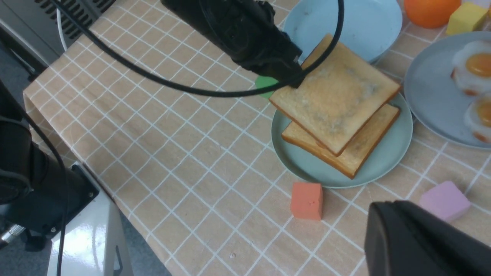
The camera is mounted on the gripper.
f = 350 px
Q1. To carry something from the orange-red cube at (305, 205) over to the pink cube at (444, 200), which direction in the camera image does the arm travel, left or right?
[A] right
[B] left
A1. A

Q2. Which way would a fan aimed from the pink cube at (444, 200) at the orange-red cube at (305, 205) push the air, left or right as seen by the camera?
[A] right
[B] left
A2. B

